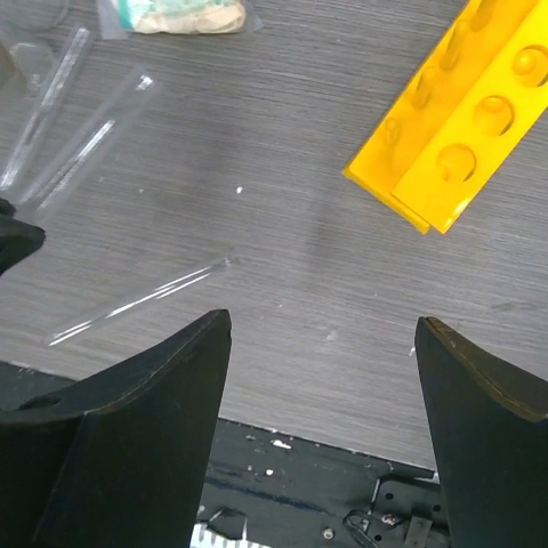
Query: Please report the left/right offset of the smaller tube at (101,316) from the gripper. Reply in plain English.
Result: Roughly 0.19 m to the left for the smaller tube at (101,316).
Query: How much more must the gripper move forward for its fingers to be level with the smaller tube at (101,316)? Reply in plain English.
Result: About 0.13 m.
